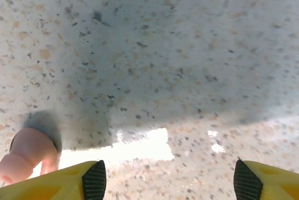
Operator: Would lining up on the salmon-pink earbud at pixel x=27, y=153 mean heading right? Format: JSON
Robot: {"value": false}
